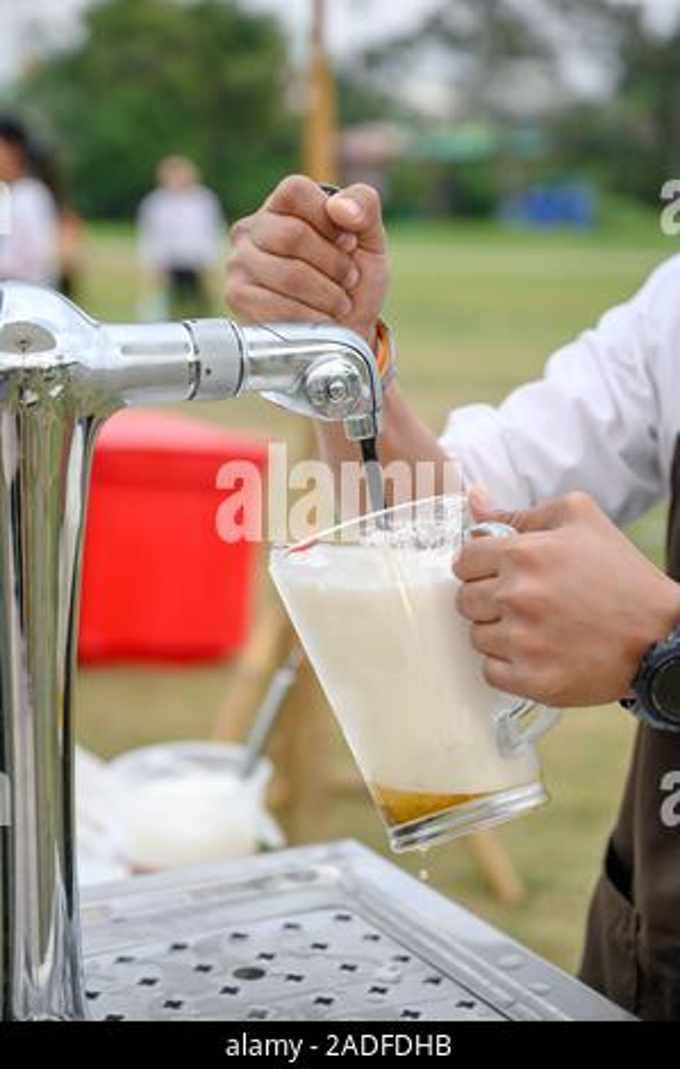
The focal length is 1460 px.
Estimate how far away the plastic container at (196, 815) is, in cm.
159.5
